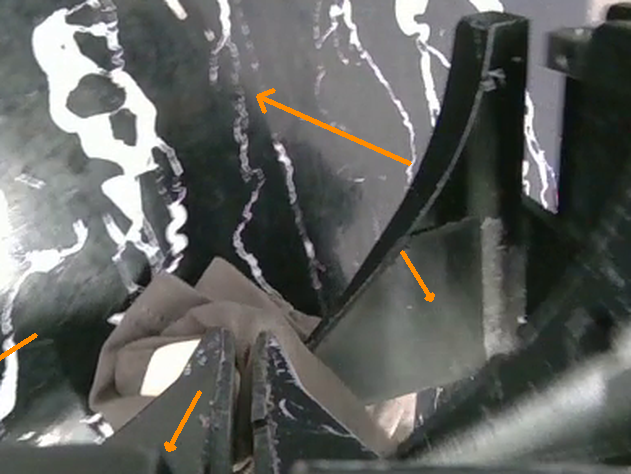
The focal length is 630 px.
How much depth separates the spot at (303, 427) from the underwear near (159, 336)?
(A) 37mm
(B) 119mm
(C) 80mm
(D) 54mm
(C) 80mm
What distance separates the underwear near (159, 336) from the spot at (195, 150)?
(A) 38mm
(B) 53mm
(B) 53mm
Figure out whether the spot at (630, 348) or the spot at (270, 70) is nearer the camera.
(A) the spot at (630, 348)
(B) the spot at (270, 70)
(A) the spot at (630, 348)
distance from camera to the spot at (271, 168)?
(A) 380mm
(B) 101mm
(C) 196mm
(C) 196mm
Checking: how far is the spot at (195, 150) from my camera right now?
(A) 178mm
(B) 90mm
(A) 178mm
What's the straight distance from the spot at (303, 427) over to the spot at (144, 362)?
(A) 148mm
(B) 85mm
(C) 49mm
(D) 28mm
(B) 85mm
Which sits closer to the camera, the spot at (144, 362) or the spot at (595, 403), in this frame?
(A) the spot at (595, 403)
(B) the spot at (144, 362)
(A) the spot at (595, 403)
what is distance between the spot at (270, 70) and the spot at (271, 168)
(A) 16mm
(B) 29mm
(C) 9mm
(B) 29mm
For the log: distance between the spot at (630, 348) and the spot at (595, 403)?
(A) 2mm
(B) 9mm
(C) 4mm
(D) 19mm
(D) 19mm
